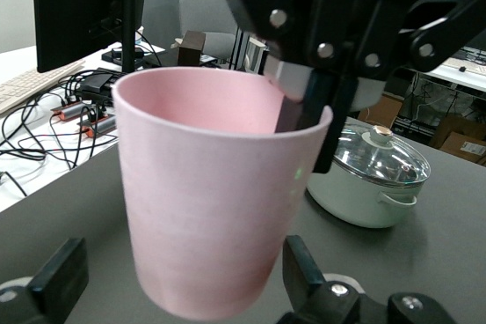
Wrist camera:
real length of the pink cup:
11.4 centimetres
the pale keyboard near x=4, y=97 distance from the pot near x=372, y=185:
96.1 centimetres
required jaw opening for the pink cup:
6.7 centimetres
